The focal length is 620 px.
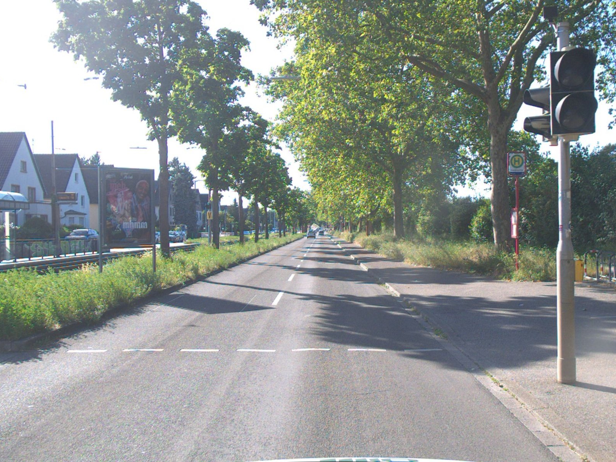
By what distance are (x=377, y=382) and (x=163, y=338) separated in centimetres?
370

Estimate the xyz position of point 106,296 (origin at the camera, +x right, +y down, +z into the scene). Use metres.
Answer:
(-3.66, 1.14, 11.49)

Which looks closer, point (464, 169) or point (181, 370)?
point (181, 370)

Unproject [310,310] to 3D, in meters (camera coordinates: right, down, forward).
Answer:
(0.06, 1.43, 11.76)

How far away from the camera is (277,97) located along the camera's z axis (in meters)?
38.6

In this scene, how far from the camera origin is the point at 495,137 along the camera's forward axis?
18.8m

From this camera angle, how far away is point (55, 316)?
9.20 metres

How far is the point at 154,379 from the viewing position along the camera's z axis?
21.1 feet

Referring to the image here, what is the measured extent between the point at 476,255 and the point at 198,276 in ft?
29.4

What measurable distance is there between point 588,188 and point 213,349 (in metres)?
20.6

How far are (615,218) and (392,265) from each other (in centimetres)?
838

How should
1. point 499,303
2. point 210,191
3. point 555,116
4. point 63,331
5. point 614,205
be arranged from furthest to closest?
point 210,191
point 614,205
point 499,303
point 63,331
point 555,116

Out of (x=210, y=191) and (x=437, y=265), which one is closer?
(x=437, y=265)

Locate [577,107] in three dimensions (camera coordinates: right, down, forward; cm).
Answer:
(251, -109, 568)

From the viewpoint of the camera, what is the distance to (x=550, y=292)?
12762 mm

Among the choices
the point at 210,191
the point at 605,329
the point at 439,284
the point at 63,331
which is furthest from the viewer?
the point at 210,191

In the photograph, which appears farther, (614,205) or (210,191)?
(210,191)

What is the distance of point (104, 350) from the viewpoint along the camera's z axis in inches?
315

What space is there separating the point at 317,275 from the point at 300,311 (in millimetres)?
9588

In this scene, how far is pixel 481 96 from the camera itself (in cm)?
1868

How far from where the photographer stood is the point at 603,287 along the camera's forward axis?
13.2m

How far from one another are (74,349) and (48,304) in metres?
1.70

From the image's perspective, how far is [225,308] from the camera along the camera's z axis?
12296mm
